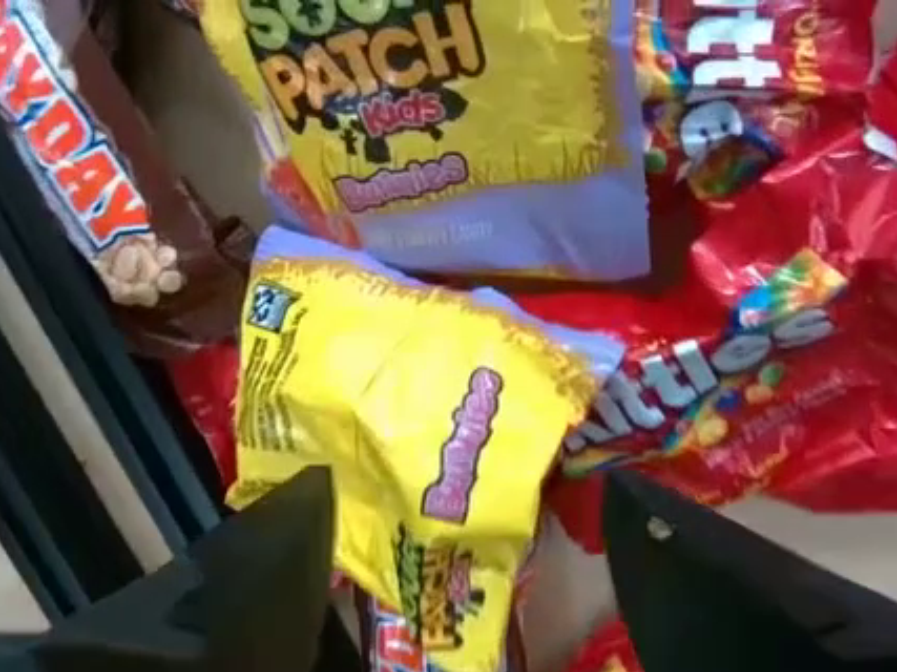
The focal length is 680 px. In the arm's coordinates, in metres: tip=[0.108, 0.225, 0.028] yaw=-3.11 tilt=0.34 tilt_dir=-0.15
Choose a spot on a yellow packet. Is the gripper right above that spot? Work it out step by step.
Yellow packet: at (410, 454)
Spot straight below the gripper: (476, 502)
Error right in the image ≈ -0.011 m
Error up in the image ≈ 0.007 m
Image right, in the arm's axes = (cos(yaw), sin(yaw)) = (cos(-3.11), sin(-3.11)) = (-1.000, -0.032)
Image up, in the arm's axes = (-sin(yaw), cos(yaw)) = (0.032, -1.000)
Move = error right * image right + error up * image up = -0.011 * (-1.000, -0.032) + 0.007 * (0.032, -1.000) = (0.011, -0.007) m
Target = tip + move = (0.108, 0.225) + (0.011, -0.007) = (0.119, 0.218) m
Length of the move = sqrt(0.011^2 + (-0.007)^2) = 0.013 m
Lined up (within 0.02 m)? 0.013 < 0.02, so yes
